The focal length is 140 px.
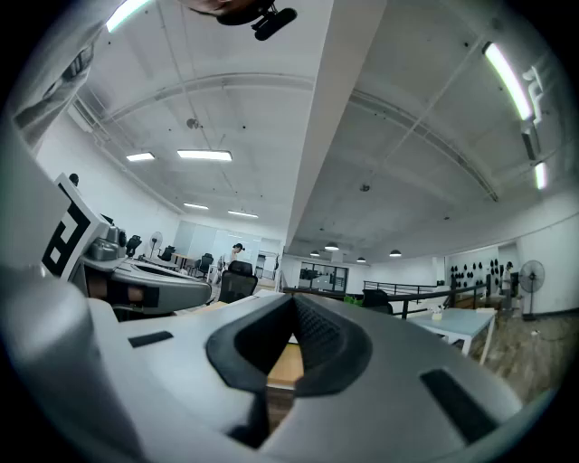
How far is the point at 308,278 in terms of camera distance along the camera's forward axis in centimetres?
469.6

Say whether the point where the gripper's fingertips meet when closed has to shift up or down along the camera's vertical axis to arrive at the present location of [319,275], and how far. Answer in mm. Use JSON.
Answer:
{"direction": "down", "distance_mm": 1656}

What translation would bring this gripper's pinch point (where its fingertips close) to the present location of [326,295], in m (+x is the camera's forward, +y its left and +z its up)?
(1.111, -0.325, -0.588)

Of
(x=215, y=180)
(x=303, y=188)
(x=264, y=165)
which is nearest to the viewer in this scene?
(x=303, y=188)

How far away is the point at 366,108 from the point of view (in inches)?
52.69

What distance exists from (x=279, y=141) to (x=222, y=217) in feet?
12.32

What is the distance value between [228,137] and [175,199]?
3.88 metres

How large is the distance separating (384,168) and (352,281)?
157.47 inches

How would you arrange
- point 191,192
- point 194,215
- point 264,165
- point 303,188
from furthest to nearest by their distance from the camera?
point 194,215, point 191,192, point 264,165, point 303,188

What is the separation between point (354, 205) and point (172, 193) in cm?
598.8

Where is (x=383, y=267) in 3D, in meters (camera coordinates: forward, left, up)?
(4.767, -3.574, -1.545)

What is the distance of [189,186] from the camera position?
3.68 metres

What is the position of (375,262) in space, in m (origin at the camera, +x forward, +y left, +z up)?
(4.807, -3.240, -1.345)

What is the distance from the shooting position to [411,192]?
240.8cm

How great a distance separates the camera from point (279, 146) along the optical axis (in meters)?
2.38

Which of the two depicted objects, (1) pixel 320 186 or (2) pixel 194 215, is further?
(2) pixel 194 215

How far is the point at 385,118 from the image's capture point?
4.458ft

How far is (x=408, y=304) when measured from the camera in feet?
4.17

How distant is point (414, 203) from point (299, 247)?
3.75 metres

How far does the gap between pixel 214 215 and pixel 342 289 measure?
5.56 meters

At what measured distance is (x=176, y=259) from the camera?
3986 mm

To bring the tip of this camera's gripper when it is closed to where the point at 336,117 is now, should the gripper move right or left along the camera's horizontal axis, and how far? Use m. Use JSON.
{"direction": "right", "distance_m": 0.292}

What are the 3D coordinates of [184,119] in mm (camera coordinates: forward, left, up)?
(1676, 1950, 1949)

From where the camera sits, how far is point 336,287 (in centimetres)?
466.8

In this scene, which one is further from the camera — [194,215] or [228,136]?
[194,215]

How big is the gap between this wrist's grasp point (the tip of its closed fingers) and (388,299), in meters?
1.64

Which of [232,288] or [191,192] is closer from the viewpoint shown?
[232,288]
